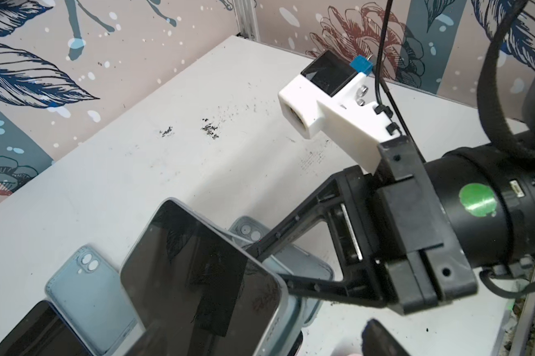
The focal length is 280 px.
To centre the pale blue case at (88, 296) in the shot, which way should the camera pan, left or right?
Left.
Measuring x from the photo's centre, increasing to the right, is the pale blue case at (88, 296)'s horizontal error positive or negative?
Negative.
